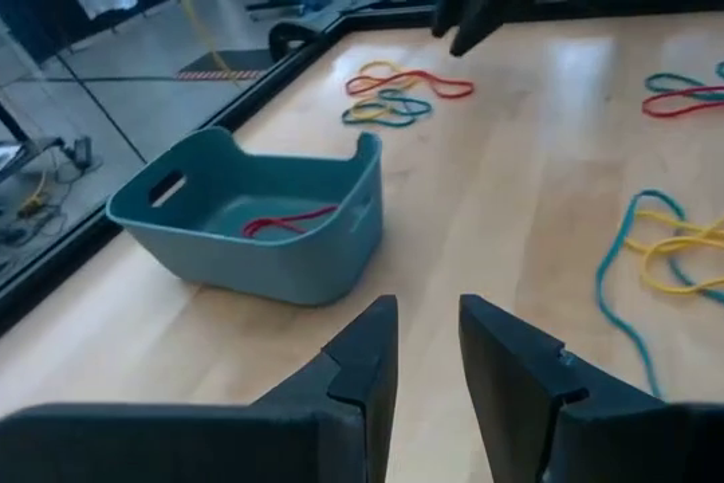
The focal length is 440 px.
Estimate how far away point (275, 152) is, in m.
0.390
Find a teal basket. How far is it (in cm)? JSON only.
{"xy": [211, 187], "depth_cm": 31.7}
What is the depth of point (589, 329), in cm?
20.5
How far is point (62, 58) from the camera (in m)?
3.959
